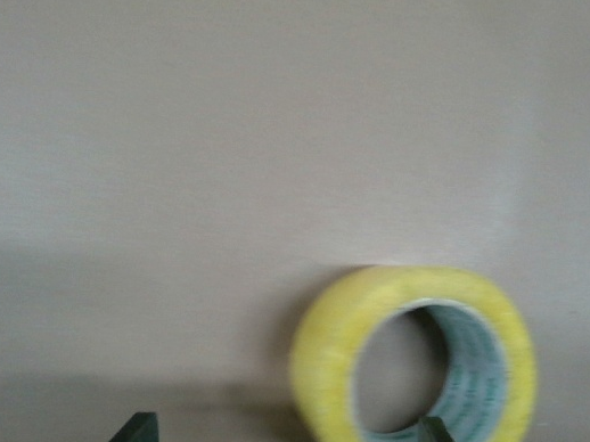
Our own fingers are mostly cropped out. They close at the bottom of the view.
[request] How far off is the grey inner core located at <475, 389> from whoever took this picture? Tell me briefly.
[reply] Roughly 224 mm from the viewpoint.
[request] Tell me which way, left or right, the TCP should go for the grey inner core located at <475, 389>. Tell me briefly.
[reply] Right, that's it.
